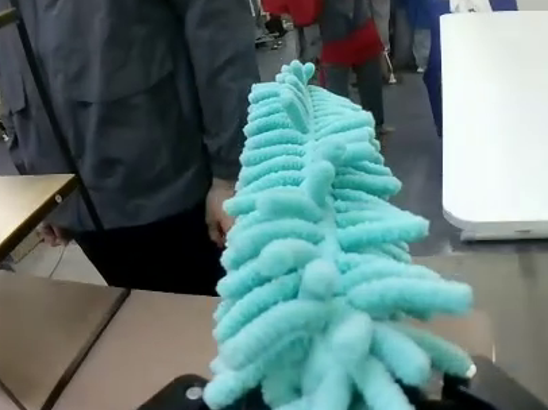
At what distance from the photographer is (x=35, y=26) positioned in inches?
24.47

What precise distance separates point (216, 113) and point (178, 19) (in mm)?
156

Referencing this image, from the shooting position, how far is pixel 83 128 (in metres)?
0.68

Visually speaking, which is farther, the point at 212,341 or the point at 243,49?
the point at 243,49

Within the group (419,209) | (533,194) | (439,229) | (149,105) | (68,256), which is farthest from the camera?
(68,256)

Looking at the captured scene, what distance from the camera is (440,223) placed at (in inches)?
72.08

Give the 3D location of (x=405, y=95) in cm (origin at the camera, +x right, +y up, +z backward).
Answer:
(87.0, 72.8, -308.1)

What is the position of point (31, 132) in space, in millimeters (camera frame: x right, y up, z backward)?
(-391, 112, -710)

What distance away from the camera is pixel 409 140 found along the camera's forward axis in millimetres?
2525

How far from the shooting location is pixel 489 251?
162.5cm

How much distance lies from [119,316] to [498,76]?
84.2cm

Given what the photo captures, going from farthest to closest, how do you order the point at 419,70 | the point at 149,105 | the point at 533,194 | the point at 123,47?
1. the point at 419,70
2. the point at 149,105
3. the point at 123,47
4. the point at 533,194

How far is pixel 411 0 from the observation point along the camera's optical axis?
302.3 cm

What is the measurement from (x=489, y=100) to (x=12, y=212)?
0.77 metres

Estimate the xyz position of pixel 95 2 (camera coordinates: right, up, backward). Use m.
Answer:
(-0.248, 0.274, -0.594)

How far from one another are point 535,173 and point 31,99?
0.74m

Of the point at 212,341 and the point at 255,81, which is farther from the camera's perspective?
the point at 255,81

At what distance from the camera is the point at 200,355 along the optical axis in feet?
1.50

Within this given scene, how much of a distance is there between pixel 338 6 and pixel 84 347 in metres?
2.12

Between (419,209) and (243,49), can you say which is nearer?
(243,49)

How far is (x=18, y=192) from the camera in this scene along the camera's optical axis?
1.547 ft

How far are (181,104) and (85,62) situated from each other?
0.536ft

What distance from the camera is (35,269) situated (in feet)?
7.54
